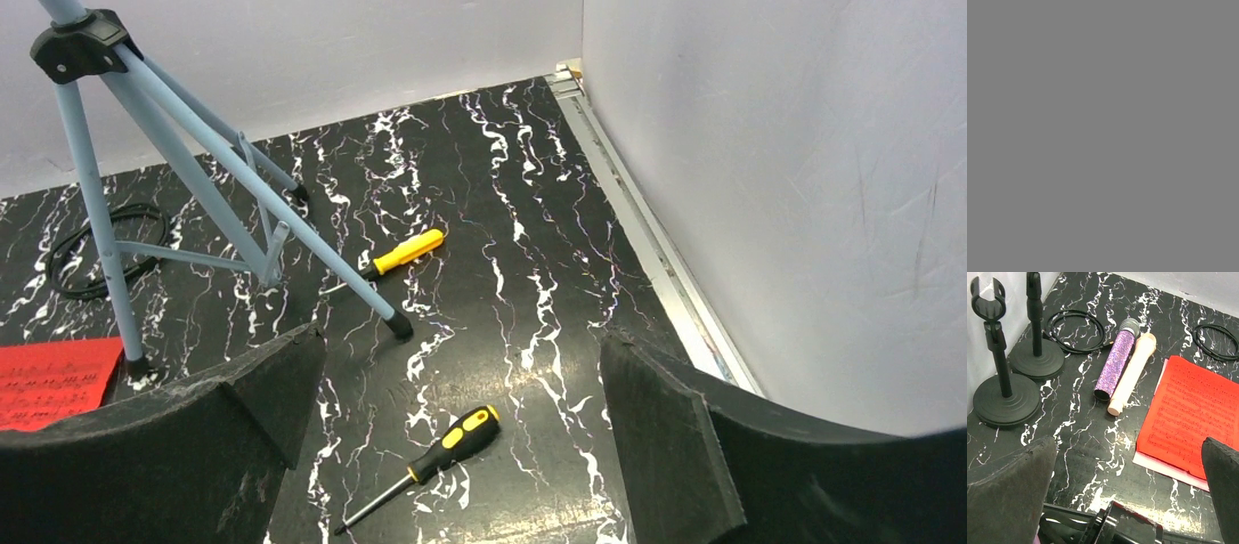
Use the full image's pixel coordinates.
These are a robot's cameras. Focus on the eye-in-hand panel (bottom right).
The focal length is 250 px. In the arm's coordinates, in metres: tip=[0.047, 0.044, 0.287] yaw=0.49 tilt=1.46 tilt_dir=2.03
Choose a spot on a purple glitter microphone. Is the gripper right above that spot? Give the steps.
Purple glitter microphone: at (1117, 365)
Where the gripper would land: (1082, 517)
Offset right in the image ~ 0.039 m
Offset up in the image ~ 0.293 m
Image right, in the arm's axes = (cos(yaw), sin(yaw)) = (cos(0.49), sin(0.49)) = (0.882, 0.471)
Image up, in the arm's axes = (-sin(yaw), cos(yaw)) = (-0.471, 0.882)
Move = offset right * image right + offset up * image up = 0.039 * (0.882, 0.471) + 0.293 * (-0.471, 0.882) = (-0.104, 0.277) m
Goal = tip + move = (0.047, 0.044) + (-0.104, 0.277) = (-0.057, 0.321) m
Distance to move = sqrt((-0.104)**2 + 0.277**2) = 0.296 m
Lined up (within 0.02 m)? 0.296 >= 0.02, so no
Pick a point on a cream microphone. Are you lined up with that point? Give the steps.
Cream microphone: at (1131, 374)
Where the gripper would land: (1082, 517)
Offset right in the image ~ 0.070 m
Offset up in the image ~ 0.281 m
Image right, in the arm's axes = (cos(yaw), sin(yaw)) = (cos(0.49), sin(0.49)) = (0.882, 0.471)
Image up, in the arm's axes = (-sin(yaw), cos(yaw)) = (-0.471, 0.882)
Move = offset right * image right + offset up * image up = 0.070 * (0.882, 0.471) + 0.281 * (-0.471, 0.882) = (-0.071, 0.281) m
Goal = tip + move = (0.047, 0.044) + (-0.071, 0.281) = (-0.024, 0.325) m
Distance to move = sqrt((-0.071)**2 + 0.281**2) = 0.290 m
Lined up (within 0.02 m)? 0.290 >= 0.02, so no
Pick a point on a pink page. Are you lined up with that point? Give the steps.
Pink page: at (1168, 471)
Where the gripper would land: (1082, 517)
Offset right in the image ~ 0.147 m
Offset up in the image ~ 0.085 m
Image right, in the arm's axes = (cos(yaw), sin(yaw)) = (cos(0.49), sin(0.49)) = (0.882, 0.471)
Image up, in the arm's axes = (-sin(yaw), cos(yaw)) = (-0.471, 0.882)
Move = offset right * image right + offset up * image up = 0.147 * (0.882, 0.471) + 0.085 * (-0.471, 0.882) = (0.090, 0.144) m
Goal = tip + move = (0.047, 0.044) + (0.090, 0.144) = (0.137, 0.188) m
Distance to move = sqrt(0.090**2 + 0.144**2) = 0.170 m
Lined up (within 0.02 m)? 0.170 >= 0.02, so no
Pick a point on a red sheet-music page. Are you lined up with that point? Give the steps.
Red sheet-music page: at (1194, 416)
Where the gripper would land: (1082, 517)
Offset right in the image ~ 0.219 m
Offset up in the image ~ 0.214 m
Image right, in the arm's axes = (cos(yaw), sin(yaw)) = (cos(0.49), sin(0.49)) = (0.882, 0.471)
Image up, in the arm's axes = (-sin(yaw), cos(yaw)) = (-0.471, 0.882)
Move = offset right * image right + offset up * image up = 0.219 * (0.882, 0.471) + 0.214 * (-0.471, 0.882) = (0.092, 0.292) m
Goal = tip + move = (0.047, 0.044) + (0.092, 0.292) = (0.139, 0.336) m
Distance to move = sqrt(0.092**2 + 0.292**2) = 0.306 m
Lined up (within 0.02 m)? 0.306 >= 0.02, so no
